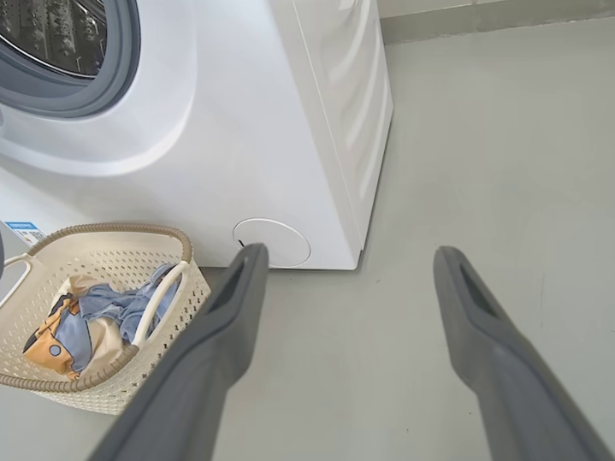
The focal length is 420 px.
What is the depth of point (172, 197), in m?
0.522
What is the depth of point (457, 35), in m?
1.004
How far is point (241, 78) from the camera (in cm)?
37.7
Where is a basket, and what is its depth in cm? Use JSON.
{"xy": [115, 251], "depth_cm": 60.1}
